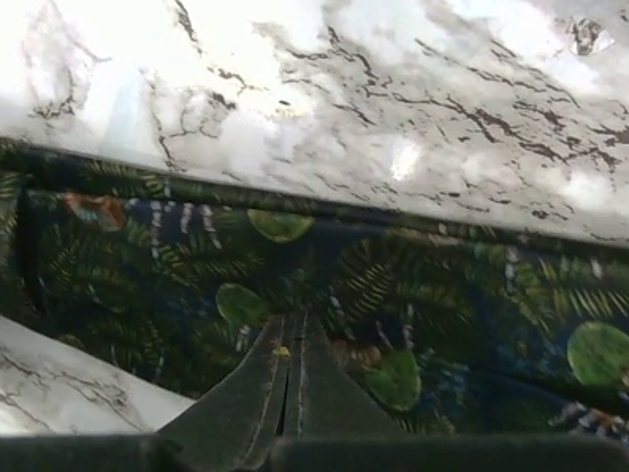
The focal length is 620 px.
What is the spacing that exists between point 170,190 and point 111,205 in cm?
1.7

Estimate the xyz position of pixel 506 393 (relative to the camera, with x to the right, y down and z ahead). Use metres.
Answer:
(0.045, 0.037, 0.145)

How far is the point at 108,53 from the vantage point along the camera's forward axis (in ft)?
0.54

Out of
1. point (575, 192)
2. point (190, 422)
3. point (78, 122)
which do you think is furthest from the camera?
point (78, 122)

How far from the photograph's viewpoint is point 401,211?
150 millimetres

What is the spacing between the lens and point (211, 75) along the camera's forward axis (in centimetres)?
15.6

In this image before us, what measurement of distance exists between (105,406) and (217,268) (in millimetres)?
90

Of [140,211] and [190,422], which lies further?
[140,211]

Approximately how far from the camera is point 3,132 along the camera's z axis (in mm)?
188

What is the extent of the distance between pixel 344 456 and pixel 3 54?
181mm

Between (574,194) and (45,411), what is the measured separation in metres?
0.20

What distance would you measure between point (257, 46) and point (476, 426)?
10.6 centimetres

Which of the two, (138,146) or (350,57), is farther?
(138,146)

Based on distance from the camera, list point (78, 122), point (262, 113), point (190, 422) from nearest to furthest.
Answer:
1. point (190, 422)
2. point (262, 113)
3. point (78, 122)

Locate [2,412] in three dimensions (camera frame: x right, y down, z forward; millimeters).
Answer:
(-122, 69, 241)

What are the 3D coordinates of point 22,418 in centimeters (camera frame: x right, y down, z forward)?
(-11.2, 7.0, 23.7)

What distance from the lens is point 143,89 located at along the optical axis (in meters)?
0.16

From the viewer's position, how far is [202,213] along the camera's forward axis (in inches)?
6.14

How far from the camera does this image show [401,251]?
0.14 m

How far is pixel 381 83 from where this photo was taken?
0.462 feet

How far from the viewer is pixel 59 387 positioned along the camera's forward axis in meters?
0.22

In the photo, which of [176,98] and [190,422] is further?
[176,98]

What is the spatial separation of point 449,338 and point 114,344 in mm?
101
